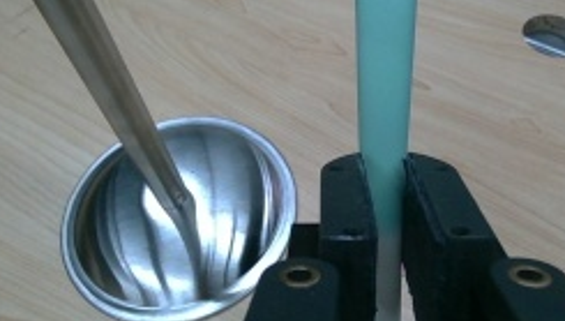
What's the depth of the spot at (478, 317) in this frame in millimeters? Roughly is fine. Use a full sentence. Measured from the camera, the spot at (478, 317) is 73 mm away.
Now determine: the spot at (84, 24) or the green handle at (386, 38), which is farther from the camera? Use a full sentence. In this photo, of the spot at (84, 24) and the green handle at (386, 38), the more distant one is the spot at (84, 24).
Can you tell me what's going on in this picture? A black robotic gripper holds an upright rod-like object over a wood-grain surface, next to a shiny metal bowl or cup with a metal rod or handle reaching into it.
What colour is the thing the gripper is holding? It is a pale mint green, turning greyish near the bottom.
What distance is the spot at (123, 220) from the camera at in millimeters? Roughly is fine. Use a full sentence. Measured from the camera, the spot at (123, 220) is 327 mm away.
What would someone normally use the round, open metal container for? It would normally be used to hold food, drink or other small contents.
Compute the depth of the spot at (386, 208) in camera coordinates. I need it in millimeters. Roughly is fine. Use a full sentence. The distance from the camera to the spot at (386, 208) is 104 mm.
